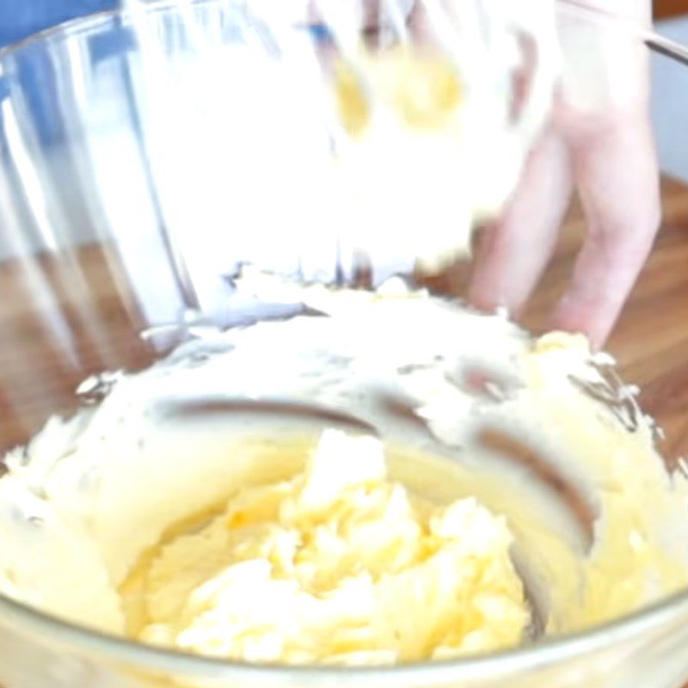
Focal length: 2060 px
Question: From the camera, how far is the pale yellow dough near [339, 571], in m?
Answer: 0.626 meters.

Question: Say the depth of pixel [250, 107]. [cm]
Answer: 69.6 centimeters.

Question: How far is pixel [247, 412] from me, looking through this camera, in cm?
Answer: 71.3 centimeters.

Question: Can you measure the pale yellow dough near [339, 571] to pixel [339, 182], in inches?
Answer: 5.6 inches.

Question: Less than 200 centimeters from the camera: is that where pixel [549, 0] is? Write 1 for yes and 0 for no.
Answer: 1

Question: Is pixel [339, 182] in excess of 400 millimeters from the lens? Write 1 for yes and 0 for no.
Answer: 1

